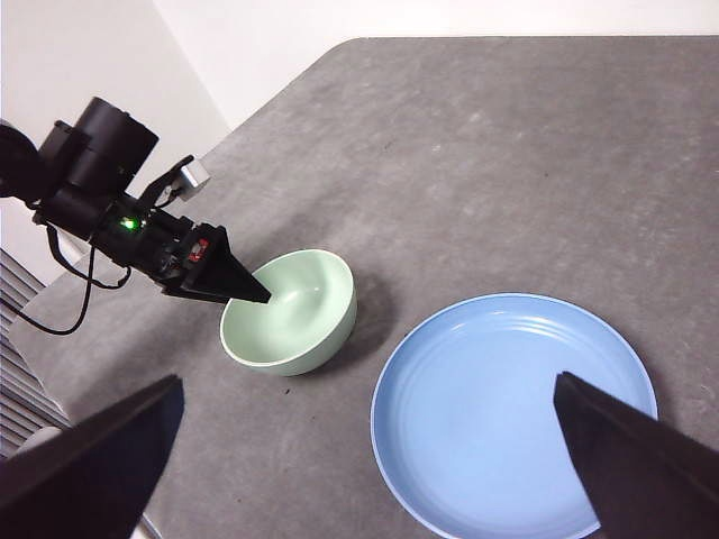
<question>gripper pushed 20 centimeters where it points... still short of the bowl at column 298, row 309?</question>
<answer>Yes.</answer>
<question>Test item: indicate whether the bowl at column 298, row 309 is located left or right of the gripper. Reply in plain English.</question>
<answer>Aligning the TCP with the bowl at column 298, row 309 requires a shift to the left.</answer>
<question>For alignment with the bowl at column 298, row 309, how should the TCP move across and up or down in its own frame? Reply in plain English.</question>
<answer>To line the gripper up with the bowl at column 298, row 309 in its own frame, it should move 7.3 centimeters to the left and 15.9 centimeters down.</answer>
